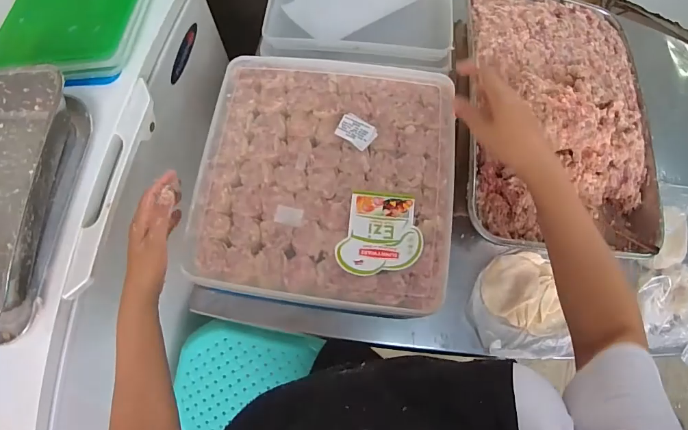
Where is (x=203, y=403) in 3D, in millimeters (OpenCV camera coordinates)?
(-265, 375, 734)

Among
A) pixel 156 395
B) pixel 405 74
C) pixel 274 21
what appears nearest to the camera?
pixel 156 395

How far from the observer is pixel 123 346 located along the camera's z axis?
38.3 centimetres

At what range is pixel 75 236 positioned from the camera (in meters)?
0.45

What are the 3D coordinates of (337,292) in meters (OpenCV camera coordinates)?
(-0.006, 0.083, 0.448)

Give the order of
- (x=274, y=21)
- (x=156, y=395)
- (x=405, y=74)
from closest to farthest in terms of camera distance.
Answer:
1. (x=156, y=395)
2. (x=405, y=74)
3. (x=274, y=21)

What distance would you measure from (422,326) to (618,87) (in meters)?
0.51

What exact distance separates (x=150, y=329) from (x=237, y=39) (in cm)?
98.5

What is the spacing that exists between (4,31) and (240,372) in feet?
2.55

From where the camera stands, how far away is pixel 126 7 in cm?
51.2

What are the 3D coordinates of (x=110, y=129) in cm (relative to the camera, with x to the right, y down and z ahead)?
(-30.8, -11.1, 48.8)

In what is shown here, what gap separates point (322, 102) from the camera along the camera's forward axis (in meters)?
0.51

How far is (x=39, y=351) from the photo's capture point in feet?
1.30

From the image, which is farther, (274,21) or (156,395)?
(274,21)

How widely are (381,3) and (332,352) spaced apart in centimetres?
64.5

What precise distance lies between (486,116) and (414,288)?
0.652ft

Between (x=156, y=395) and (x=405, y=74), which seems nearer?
(x=156, y=395)

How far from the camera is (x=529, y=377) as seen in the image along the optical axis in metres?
0.30

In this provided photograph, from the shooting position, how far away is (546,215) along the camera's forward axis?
1.299ft

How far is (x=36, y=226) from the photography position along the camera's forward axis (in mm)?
401

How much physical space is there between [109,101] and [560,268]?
59.3cm

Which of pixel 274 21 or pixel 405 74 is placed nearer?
pixel 405 74

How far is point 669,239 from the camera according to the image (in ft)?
1.71
